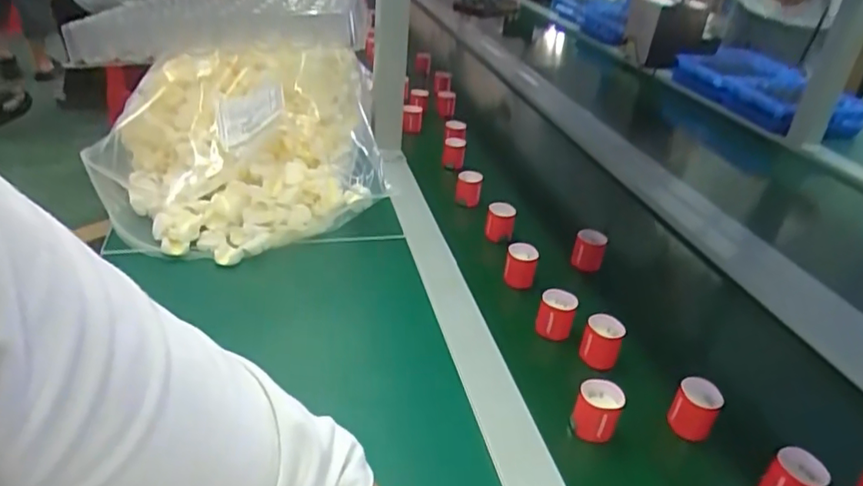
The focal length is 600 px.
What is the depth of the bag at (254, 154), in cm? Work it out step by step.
Edges: (80, 158), (381, 158)
Actual size ≈ 32.5 cm
Apparent size = 381 - 80 = 301 px
Distance = focal length · actual size / apparent size = 600 · 32.5 / 301 = 64.8 cm
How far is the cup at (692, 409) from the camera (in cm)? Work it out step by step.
Edges: (708, 380), (680, 437)
Actual size ≈ 4.8 cm
Apparent size = √((708 - 680)² + (437 - 380)²) = 64 px
Distance = focal length · actual size / apparent size = 600 · 4.8 / 64 = 45.0 cm
